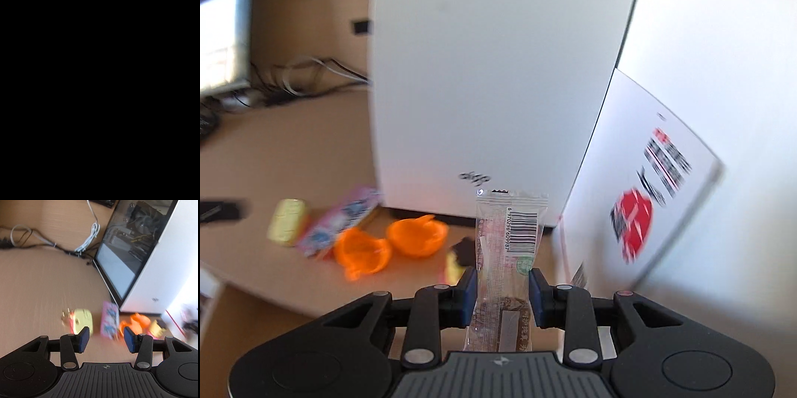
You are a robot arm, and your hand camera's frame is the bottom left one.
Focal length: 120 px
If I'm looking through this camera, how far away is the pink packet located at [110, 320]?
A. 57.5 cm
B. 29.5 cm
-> B
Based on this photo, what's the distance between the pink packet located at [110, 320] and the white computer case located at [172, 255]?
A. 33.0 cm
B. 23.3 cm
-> B
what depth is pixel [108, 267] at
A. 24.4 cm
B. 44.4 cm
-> B
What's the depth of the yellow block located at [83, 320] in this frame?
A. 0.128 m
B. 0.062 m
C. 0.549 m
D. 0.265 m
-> D
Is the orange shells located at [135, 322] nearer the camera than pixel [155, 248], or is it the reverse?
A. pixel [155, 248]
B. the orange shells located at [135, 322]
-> A
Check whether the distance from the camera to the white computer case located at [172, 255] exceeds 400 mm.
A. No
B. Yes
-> A
